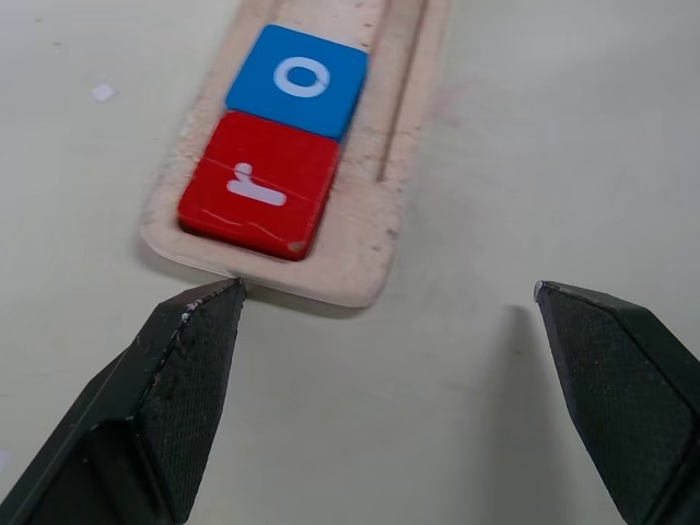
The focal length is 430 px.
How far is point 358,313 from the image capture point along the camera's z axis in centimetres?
10.6

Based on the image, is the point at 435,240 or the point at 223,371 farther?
the point at 435,240

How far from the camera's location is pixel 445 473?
9.7 centimetres

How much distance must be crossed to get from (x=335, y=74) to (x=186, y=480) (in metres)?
0.097

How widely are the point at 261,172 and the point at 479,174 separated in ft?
0.197

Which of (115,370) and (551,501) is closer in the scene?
(115,370)

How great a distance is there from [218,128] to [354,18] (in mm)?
58

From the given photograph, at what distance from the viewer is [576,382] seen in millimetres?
86

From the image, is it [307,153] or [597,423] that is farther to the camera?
[307,153]

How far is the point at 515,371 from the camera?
10.6 cm

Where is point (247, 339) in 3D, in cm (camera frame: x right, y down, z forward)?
(-2.4, 1.7, 10.1)

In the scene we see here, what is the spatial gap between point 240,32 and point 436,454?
12.4 cm

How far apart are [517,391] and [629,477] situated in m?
0.037

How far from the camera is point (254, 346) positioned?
101mm

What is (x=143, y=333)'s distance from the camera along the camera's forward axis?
6.9cm

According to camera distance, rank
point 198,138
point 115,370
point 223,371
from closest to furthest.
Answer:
point 115,370 → point 223,371 → point 198,138

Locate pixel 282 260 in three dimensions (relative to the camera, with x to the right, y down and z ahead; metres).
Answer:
(-0.015, -0.001, 0.100)

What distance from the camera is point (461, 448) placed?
99 millimetres

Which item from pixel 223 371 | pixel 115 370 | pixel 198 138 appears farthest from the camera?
pixel 198 138

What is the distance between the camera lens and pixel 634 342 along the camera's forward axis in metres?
0.068

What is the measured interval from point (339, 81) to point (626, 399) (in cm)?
9.3

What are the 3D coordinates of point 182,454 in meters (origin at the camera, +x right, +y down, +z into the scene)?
(-0.026, 0.029, 0.067)

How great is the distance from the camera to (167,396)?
0.211ft
